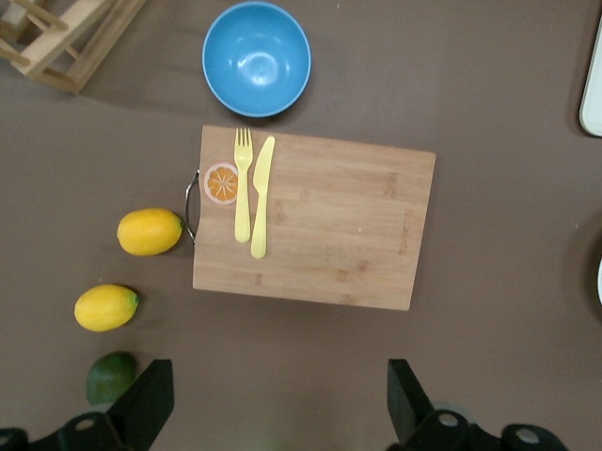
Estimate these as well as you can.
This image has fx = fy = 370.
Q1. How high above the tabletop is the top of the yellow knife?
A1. The top of the yellow knife is 1.5 cm above the tabletop.

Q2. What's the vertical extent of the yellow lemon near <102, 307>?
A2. The yellow lemon near <102, 307> stands 5.5 cm high.

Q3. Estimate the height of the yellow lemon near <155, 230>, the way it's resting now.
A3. As it sits, the yellow lemon near <155, 230> is 5.3 cm tall.

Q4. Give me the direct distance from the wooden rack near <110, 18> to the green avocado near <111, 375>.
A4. The distance separating the wooden rack near <110, 18> and the green avocado near <111, 375> is roughly 49.3 cm.

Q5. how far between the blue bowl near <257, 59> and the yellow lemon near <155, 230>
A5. The direct distance between the blue bowl near <257, 59> and the yellow lemon near <155, 230> works out to 26.8 cm.

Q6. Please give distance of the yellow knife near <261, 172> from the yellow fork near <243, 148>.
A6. In the real scene, the yellow knife near <261, 172> and the yellow fork near <243, 148> are separated by 4.1 cm, point to point.

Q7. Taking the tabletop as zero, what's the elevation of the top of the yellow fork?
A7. The top of the yellow fork is 1.8 cm above the tabletop.

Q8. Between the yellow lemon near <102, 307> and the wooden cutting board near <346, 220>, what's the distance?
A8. The distance of the yellow lemon near <102, 307> from the wooden cutting board near <346, 220> is about 36.4 cm.

